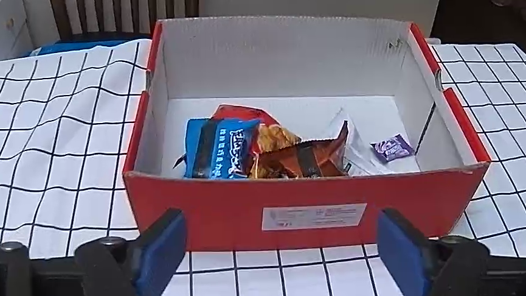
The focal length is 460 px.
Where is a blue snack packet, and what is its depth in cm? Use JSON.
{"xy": [218, 145], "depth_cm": 38.4}
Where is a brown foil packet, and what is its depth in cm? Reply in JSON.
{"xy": [319, 157], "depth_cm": 37.5}
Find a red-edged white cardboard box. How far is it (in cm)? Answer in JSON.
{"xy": [295, 69], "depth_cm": 51.2}
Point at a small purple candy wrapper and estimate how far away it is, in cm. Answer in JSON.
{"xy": [394, 148], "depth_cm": 47.6}
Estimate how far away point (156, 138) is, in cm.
42.1
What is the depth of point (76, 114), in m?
0.480
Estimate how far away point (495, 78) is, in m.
0.602
